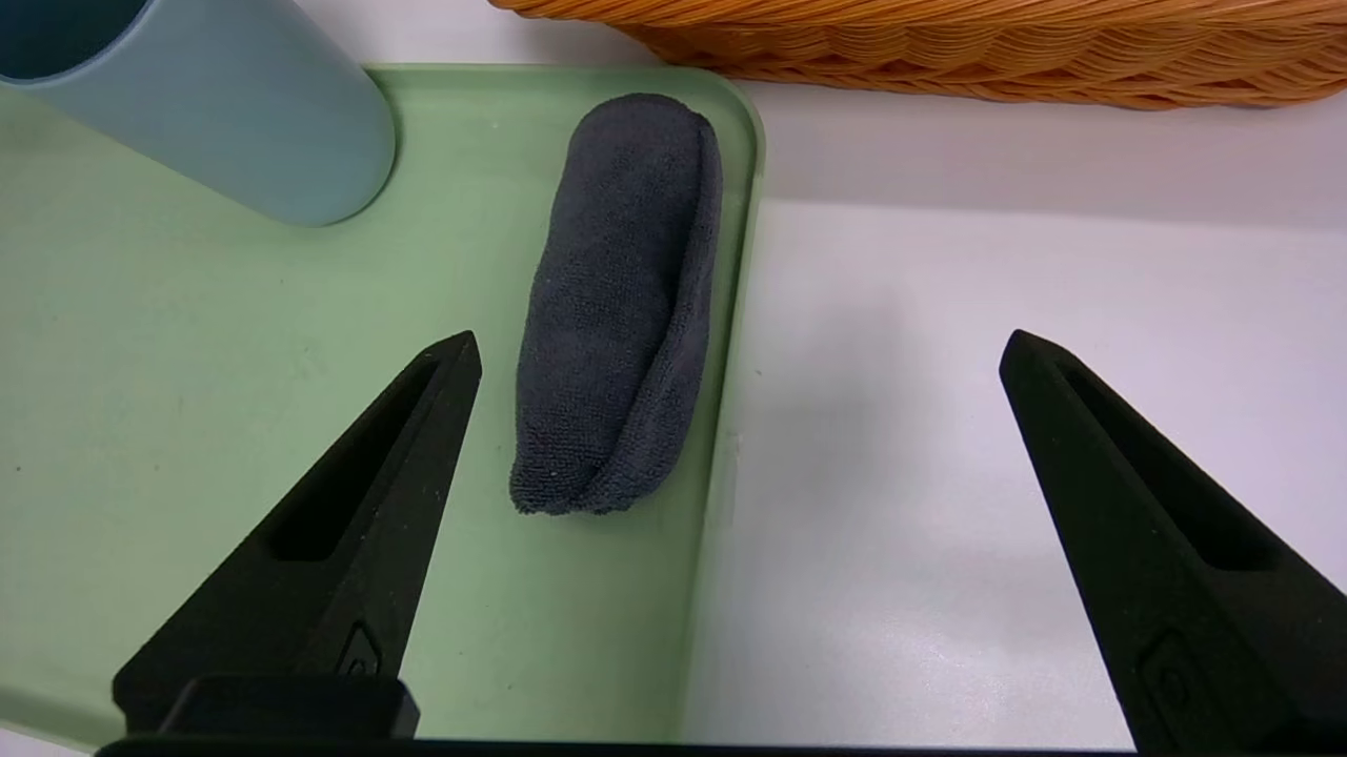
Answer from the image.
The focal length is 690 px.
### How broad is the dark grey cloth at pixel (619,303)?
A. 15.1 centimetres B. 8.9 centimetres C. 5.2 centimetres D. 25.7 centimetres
C.

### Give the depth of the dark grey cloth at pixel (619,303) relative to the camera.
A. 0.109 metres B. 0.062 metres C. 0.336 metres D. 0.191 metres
D.

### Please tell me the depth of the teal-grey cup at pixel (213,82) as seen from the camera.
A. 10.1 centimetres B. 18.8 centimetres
B.

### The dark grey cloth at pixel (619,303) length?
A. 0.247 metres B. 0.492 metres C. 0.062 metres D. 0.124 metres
D.

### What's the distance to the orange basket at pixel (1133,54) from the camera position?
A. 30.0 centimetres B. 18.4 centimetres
B.

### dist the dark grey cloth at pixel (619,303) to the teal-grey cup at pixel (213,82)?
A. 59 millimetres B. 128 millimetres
B.

